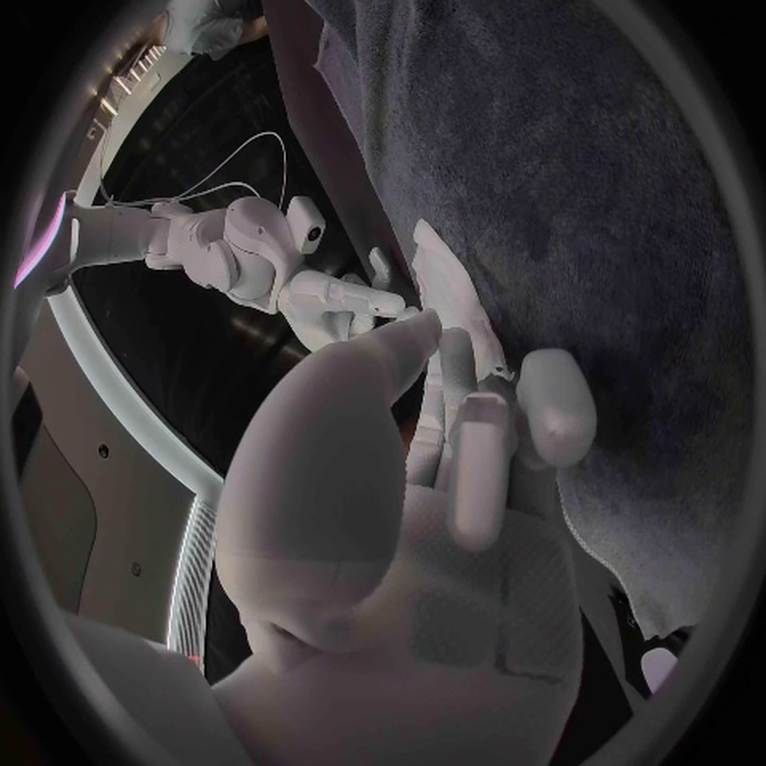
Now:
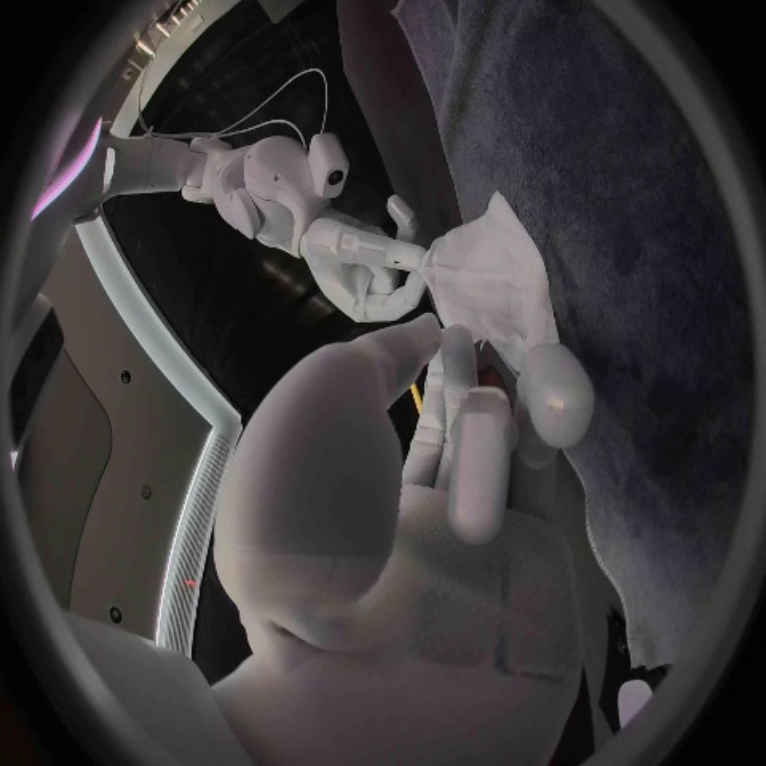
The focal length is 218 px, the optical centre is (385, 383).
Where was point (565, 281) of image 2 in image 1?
[492, 286]
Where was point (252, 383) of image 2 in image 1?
[231, 442]
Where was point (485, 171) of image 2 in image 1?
[410, 202]
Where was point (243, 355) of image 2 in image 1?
[219, 415]
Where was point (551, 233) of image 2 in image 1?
[470, 245]
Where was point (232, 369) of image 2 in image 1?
[209, 431]
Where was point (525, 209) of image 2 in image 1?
[446, 229]
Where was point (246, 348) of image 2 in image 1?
[222, 409]
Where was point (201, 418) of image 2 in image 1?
[183, 487]
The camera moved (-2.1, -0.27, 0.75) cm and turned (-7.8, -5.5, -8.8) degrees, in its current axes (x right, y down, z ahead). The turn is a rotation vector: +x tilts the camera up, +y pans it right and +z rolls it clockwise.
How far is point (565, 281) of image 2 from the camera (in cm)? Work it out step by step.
Same point in image 1: (492, 286)
Lens distortion: too large to triangulate
Depth by eye ~ 8.9 cm
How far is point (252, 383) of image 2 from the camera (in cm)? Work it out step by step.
Same point in image 1: (231, 442)
Lens distortion: too large to triangulate
Depth by eye ~ 130.1 cm
